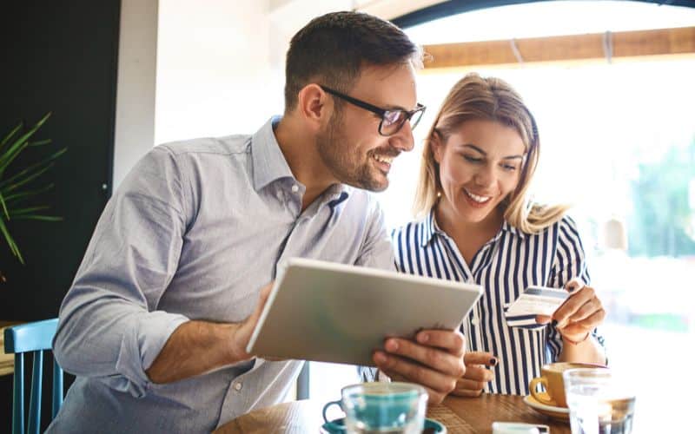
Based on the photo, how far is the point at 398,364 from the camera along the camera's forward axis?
1.10 metres

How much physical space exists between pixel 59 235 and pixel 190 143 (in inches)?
57.5

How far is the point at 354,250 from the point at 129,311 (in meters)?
0.66

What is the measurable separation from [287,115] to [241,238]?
42 cm

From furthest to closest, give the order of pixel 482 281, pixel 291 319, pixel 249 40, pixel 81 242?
pixel 249 40 > pixel 81 242 > pixel 482 281 > pixel 291 319

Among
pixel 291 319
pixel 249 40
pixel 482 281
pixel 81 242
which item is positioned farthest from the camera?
pixel 249 40

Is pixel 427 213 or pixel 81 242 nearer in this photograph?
pixel 427 213

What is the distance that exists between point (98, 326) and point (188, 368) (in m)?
0.21

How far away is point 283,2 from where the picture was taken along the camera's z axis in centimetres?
331

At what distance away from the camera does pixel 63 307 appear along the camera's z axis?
4.41 ft

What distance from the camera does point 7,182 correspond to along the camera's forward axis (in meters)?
2.62

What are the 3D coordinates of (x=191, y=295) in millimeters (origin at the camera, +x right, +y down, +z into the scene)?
(-375, 189, 1532)

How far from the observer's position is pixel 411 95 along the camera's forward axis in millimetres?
1720

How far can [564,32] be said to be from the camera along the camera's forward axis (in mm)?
3131

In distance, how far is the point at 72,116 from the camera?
2766 mm

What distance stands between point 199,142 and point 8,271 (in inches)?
66.0

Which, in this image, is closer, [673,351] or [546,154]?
[546,154]

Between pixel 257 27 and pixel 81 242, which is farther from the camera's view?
pixel 257 27

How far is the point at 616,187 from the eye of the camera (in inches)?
122

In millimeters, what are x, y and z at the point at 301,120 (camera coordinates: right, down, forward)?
(-128, -267, 1755)

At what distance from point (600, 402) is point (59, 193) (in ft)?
8.06

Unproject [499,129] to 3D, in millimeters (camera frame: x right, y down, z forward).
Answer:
(459, -263, 1918)

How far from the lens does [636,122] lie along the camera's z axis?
3105mm
